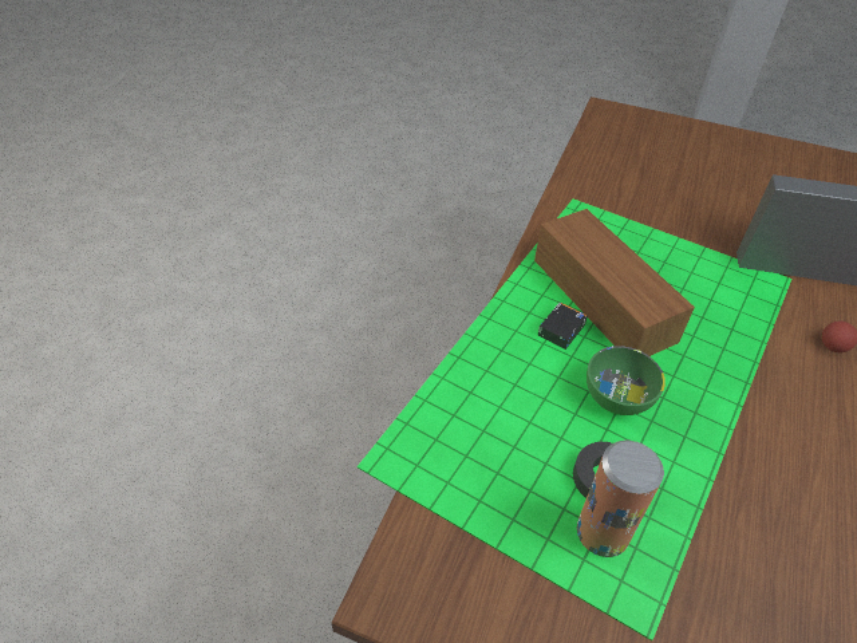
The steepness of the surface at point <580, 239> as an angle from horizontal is 0 degrees.
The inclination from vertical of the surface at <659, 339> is 0 degrees.
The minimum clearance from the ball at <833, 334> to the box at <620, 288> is 17.8 cm.
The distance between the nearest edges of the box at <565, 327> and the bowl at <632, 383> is 4.8 cm.
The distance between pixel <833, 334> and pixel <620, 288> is 27.2 cm.
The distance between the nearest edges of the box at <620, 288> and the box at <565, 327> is 1.1 cm.
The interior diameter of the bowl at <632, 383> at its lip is 8.2 cm.
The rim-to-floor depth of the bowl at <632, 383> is 3.4 cm.
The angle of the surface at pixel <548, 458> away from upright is 90 degrees.
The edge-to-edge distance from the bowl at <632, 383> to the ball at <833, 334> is 24.2 cm.
